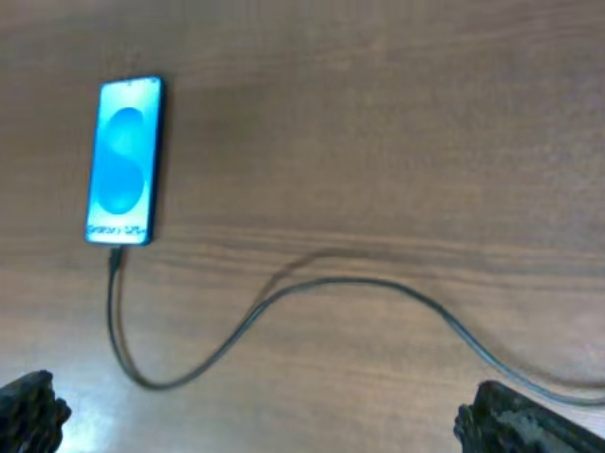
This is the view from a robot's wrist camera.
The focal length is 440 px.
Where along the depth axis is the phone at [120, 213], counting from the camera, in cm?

about 40.5 cm

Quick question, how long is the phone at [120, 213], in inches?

about 6.2 in

